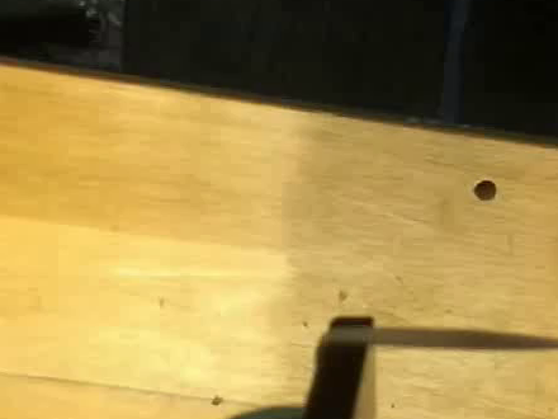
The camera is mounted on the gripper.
1. Which sits further from the lens, pixel column 535, row 381 or pixel column 308, row 12?
I'd go with pixel column 308, row 12.
2. Which sits further from the lens, pixel column 381, row 151 or pixel column 528, row 18?
I'd go with pixel column 528, row 18.
3. Checking: how far is pixel column 530, row 278 from my camera right now?
Somewhere near 41.0 cm.
4. Could you work out the distance between pixel column 308, row 12 and pixel column 535, row 381?
Straight line: 77.7 cm.
5. How far does pixel column 354, row 191 lie from the point of view of this shot?
Close to 41.2 cm.
6. Say the depth of pixel column 302, row 113.
Roughly 40.7 cm.
